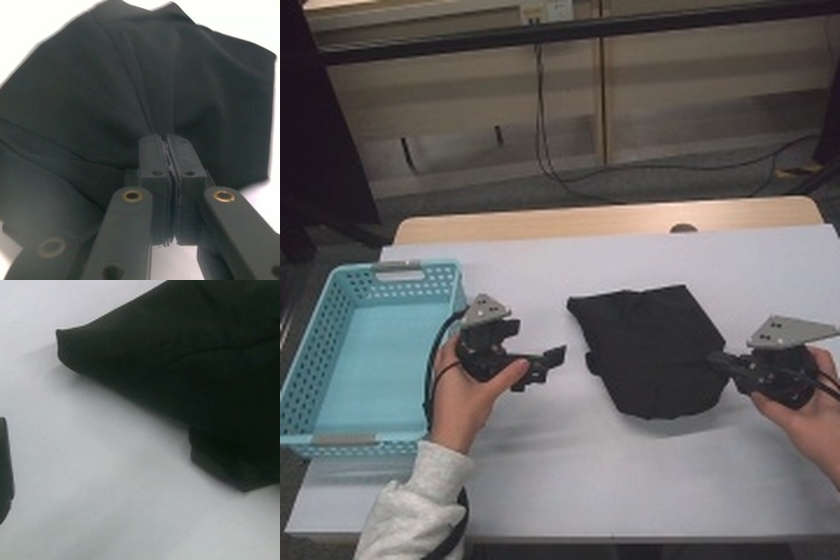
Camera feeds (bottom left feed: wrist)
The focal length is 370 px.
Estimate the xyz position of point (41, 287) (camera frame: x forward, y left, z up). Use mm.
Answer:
(265, 72, 97)

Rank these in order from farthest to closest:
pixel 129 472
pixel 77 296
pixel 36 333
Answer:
pixel 77 296, pixel 36 333, pixel 129 472

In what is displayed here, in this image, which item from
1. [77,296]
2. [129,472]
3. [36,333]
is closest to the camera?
[129,472]

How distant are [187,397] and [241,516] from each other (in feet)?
0.21

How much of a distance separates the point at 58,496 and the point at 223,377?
0.10 m

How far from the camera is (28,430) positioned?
0.19 metres

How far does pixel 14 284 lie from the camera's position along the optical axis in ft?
0.86

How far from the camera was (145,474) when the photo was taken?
18.5cm

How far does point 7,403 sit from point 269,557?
0.15 m

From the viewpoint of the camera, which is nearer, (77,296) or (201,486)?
(201,486)

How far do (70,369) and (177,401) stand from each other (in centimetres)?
6.5

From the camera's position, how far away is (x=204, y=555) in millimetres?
164

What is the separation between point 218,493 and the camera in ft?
0.61

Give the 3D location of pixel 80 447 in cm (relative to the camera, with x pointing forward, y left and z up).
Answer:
(18.7, 3.0, -1.4)

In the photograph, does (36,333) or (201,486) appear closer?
(201,486)

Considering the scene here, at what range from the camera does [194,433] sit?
0.629ft

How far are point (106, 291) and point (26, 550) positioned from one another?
199 millimetres

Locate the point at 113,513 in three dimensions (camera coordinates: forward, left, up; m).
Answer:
(0.168, 0.012, -0.042)

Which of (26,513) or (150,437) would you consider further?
(150,437)

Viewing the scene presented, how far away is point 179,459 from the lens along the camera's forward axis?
0.19 meters

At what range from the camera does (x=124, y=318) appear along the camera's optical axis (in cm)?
21.2

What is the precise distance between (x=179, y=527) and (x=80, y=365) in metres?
0.10

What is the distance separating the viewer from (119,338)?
0.648 feet
